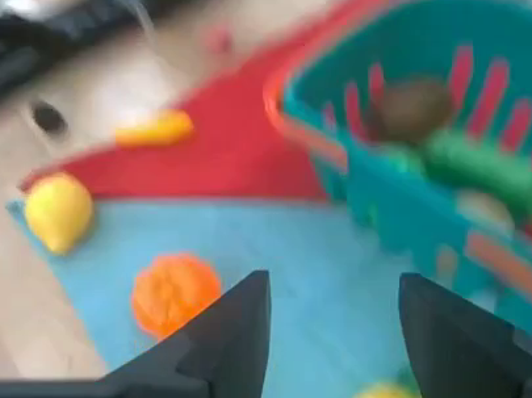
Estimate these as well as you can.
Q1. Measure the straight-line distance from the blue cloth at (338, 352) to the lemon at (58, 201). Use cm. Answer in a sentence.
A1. The distance from the blue cloth at (338, 352) to the lemon at (58, 201) is 21.9 centimeters.

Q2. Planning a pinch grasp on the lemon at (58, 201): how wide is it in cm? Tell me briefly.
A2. The lemon at (58, 201) is roughly 4.9 centimeters across.

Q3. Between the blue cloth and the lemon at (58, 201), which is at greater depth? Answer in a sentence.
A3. Looking at the blue cloth and the lemon at (58, 201), the one further back is the lemon.

